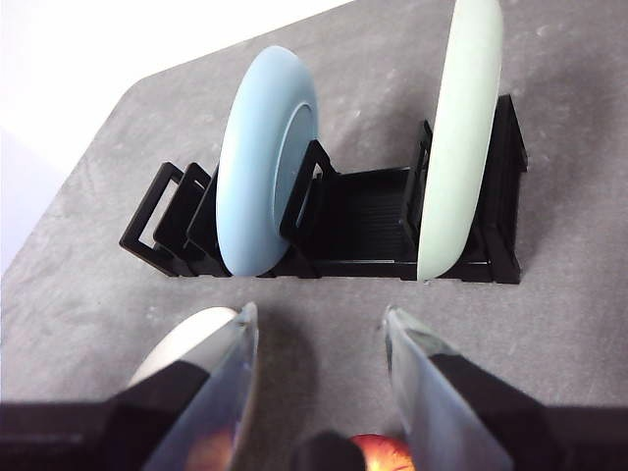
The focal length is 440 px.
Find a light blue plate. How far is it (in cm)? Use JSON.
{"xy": [266, 161], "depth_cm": 31.6}
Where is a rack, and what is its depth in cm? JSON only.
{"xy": [363, 211], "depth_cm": 44.5}
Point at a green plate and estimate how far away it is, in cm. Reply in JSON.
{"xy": [457, 128], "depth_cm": 21.8}
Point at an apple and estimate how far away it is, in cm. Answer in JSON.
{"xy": [378, 450], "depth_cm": 25.6}
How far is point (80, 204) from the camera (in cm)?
80.1
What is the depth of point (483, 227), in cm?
28.4
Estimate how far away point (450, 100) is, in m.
0.214
